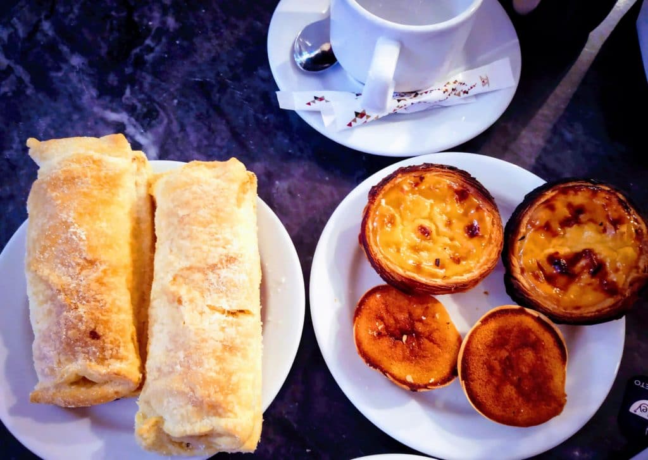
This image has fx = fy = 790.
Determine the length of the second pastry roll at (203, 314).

14.9 centimeters

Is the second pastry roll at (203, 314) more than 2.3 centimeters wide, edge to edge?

yes

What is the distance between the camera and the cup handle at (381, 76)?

41.2 centimeters

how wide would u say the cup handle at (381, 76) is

1.4 centimeters

